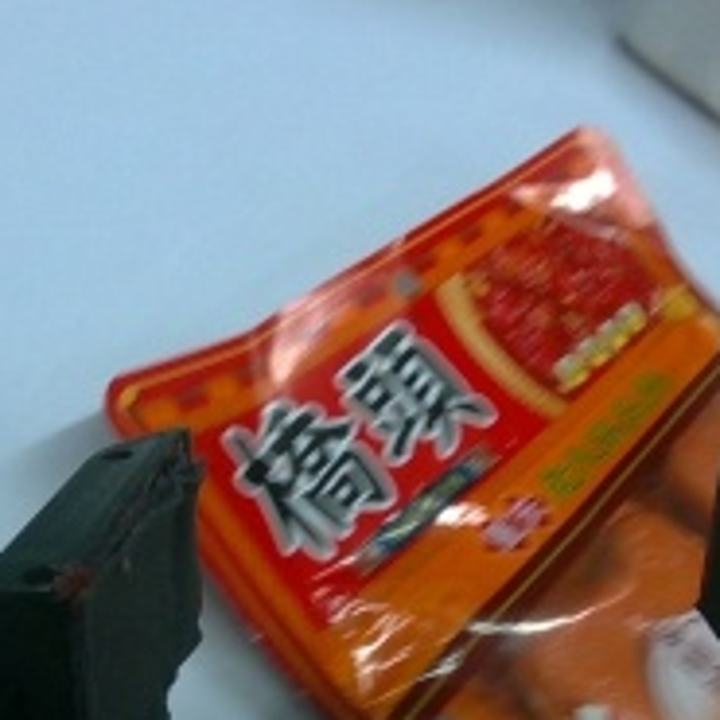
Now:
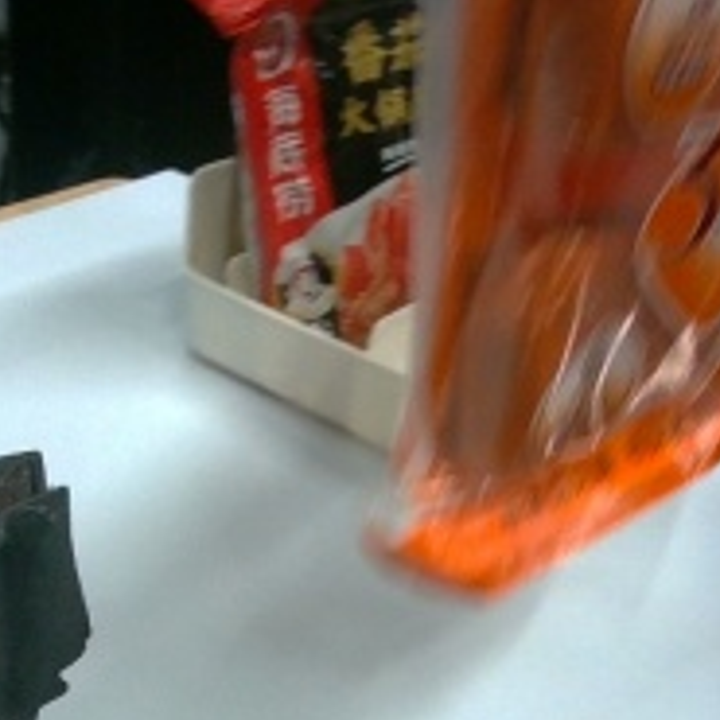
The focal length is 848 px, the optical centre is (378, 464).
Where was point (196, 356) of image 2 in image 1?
[625, 46]
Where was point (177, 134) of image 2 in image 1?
out of view
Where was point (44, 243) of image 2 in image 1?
out of view
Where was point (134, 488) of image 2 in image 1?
hidden
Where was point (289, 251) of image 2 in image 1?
out of view
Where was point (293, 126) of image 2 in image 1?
out of view
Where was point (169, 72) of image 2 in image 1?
out of view
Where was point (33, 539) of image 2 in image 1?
on the gripper
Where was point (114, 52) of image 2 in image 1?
out of view
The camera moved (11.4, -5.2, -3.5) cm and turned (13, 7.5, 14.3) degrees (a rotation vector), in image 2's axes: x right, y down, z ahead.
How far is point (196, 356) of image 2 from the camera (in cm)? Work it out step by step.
Same point in image 1: (625, 46)
Lens distortion: small
Corrected for the turn = (625, 46) rotated by (-13, -7.5, -14.3) degrees = (418, 240)
Shift in x = 418 - 196 = 222 px
Pixels from centre = 418 - 378 = 40 px
Depth = (focal length · move right - pixels from centre · move ahead) / shift = (848 · 11.4 - 40 · (-3.5)) / 222 = (9667.2 - (-140)) / 222 = 9807.2 / 222 = 44.2 cm
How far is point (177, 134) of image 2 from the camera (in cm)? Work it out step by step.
Same point in image 1: out of view, so can't triangulate
Estimated depth ≈ 143.8 cm
